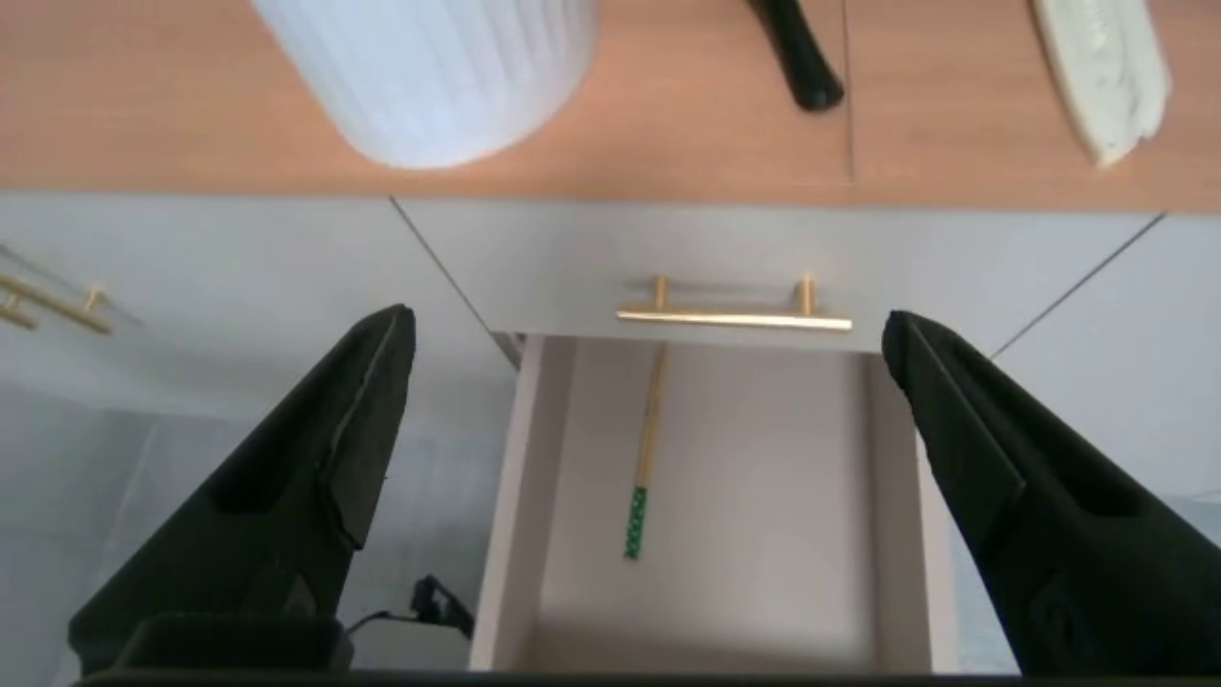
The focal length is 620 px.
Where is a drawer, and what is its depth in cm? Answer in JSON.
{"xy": [544, 260], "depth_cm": 35.5}
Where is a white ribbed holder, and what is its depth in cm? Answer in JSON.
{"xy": [439, 77], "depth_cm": 24.5}
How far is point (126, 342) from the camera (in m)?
0.60
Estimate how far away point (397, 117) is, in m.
0.25
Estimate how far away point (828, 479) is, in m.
0.63
